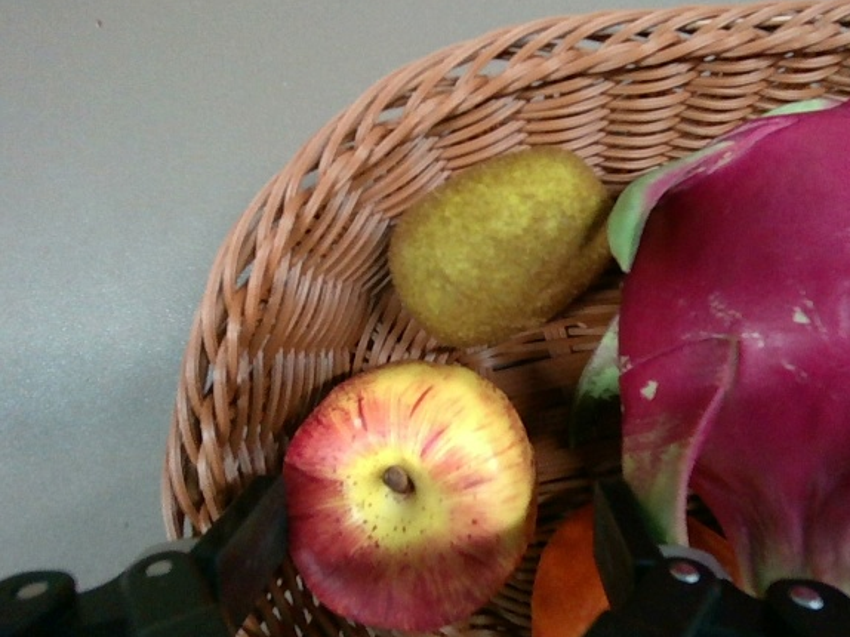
* **distance from camera to the woven basket at (298, 277):** 0.156 metres.
* **required lateral move for the woven basket at (298, 277):** Left.
* **camera range to the apple at (406, 495):** 0.146 metres.
* **the tangerine at (572, 591) target offset from the jaw tips:** 0.036 metres to the right, 0.019 metres down, 0.007 metres back.
* **in-hand camera vertical offset from the gripper axis to the rough yellow-green fruit at (499, 243):** 0.078 metres up.
